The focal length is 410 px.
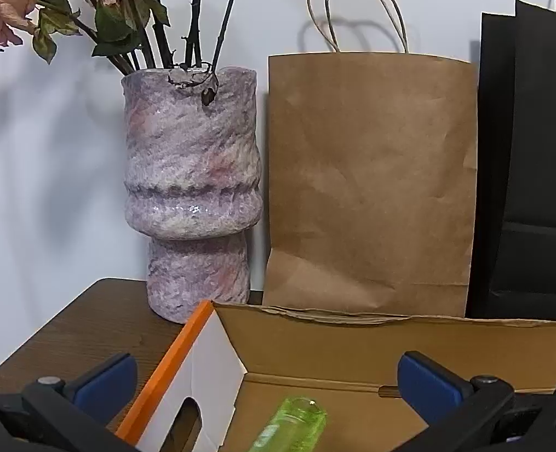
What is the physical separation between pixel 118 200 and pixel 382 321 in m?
0.36

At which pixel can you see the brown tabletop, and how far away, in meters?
[79, 322], 0.381 meters

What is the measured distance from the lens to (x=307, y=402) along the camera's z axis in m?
0.24

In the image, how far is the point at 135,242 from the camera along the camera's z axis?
498 mm

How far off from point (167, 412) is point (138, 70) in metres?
0.26

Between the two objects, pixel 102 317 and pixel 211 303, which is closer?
pixel 211 303

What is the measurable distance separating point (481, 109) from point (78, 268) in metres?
0.54

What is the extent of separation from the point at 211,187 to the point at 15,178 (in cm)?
36.6

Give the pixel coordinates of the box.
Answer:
(408, 344)

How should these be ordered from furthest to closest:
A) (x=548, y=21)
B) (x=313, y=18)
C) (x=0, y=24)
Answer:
(x=313, y=18), (x=548, y=21), (x=0, y=24)

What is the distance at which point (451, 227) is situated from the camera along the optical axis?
361mm

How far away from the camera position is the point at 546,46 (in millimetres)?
274

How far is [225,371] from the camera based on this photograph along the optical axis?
0.896 ft

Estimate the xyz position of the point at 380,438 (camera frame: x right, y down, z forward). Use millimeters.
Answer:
(71, 143, 247)

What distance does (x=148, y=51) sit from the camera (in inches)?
12.91

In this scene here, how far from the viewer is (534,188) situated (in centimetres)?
30.5

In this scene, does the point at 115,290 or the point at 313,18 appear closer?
the point at 313,18

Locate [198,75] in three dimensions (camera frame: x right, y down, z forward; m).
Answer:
(-0.063, -0.120, 0.306)

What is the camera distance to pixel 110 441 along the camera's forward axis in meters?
0.07
